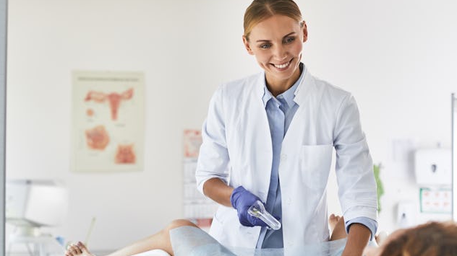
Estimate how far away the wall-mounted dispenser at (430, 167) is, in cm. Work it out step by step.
Endpoints: (432, 148), (432, 186)
Real span ≈ 23.8 cm
Apparent span = 186 − 148 = 38 px
Focal length ≈ 730 px
Depth = focal length × real span / apparent span = 730 × 23.8 / 38 = 457.2 cm
